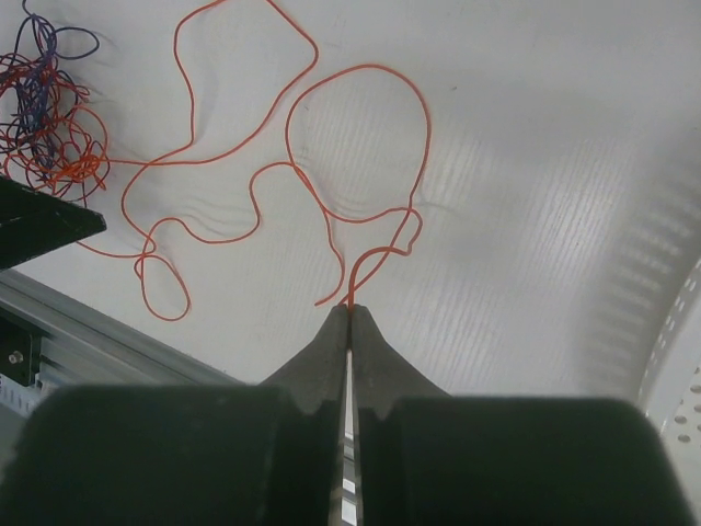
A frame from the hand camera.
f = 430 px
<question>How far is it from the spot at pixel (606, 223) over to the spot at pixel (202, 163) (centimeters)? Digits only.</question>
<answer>28.2</answer>
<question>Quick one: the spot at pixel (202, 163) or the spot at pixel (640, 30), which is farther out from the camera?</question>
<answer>spot at pixel (202, 163)</answer>
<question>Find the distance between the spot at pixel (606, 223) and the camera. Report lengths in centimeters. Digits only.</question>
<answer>24.6</answer>
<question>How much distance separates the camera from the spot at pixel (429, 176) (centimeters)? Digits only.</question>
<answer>27.5</answer>
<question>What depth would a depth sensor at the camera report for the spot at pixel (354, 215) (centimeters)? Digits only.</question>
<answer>29.7</answer>
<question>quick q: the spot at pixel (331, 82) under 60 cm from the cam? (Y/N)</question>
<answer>Y.</answer>
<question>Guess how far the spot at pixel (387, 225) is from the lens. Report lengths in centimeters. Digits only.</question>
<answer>29.1</answer>
